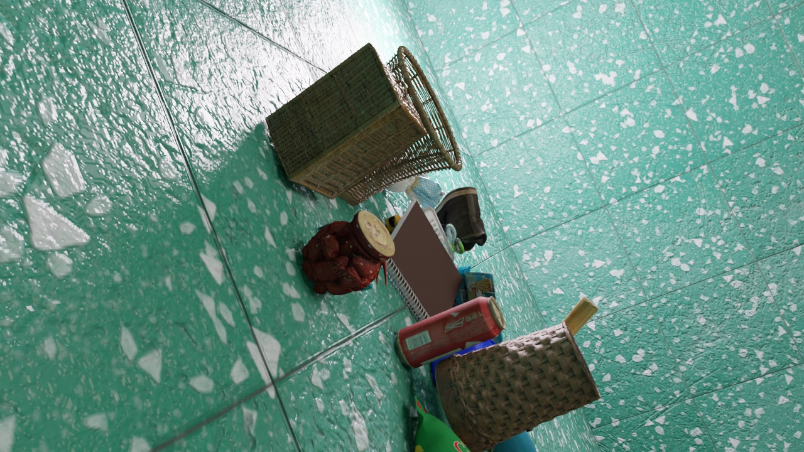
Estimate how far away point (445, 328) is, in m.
0.876
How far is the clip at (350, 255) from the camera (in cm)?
85.7
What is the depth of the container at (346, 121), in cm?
81.5
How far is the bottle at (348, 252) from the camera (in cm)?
74.1
